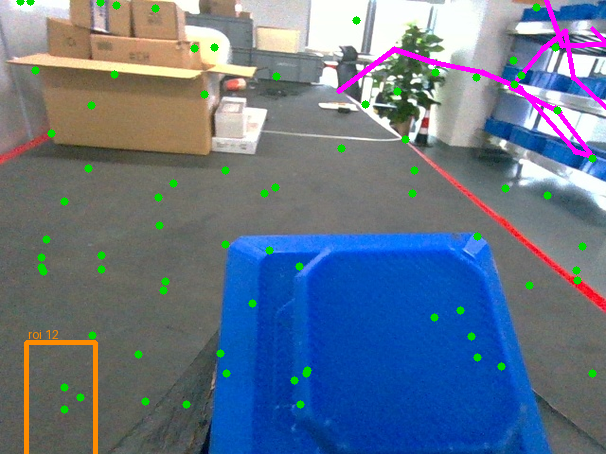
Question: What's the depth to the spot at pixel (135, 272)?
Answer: 63.6cm.

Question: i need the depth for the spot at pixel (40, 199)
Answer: 83.5cm.

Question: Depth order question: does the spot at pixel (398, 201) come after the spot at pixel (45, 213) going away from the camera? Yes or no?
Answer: Yes.

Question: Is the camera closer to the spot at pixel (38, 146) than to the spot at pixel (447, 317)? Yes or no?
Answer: No.

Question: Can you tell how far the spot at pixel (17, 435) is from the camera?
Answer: 37.7cm.

